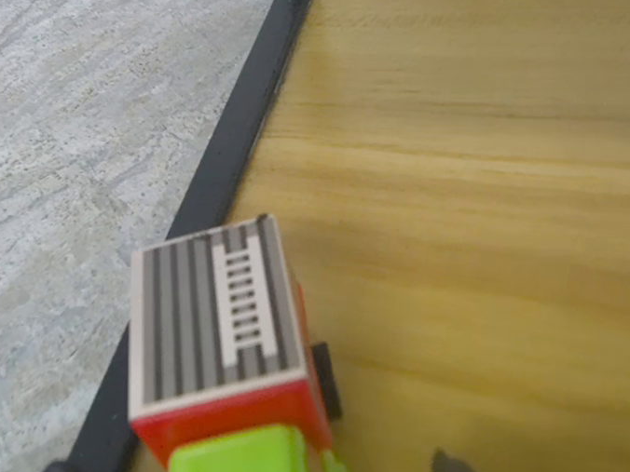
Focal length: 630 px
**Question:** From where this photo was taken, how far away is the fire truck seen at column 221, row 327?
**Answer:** Close to 8.2 centimetres.

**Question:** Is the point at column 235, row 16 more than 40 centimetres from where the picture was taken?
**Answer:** no

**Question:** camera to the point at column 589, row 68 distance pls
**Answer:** 17.0 centimetres, roughly.

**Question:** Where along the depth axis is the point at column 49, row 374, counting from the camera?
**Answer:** 15.4 centimetres.

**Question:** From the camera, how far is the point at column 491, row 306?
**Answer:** Roughly 13.4 centimetres.

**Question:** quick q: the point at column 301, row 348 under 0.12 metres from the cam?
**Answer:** yes

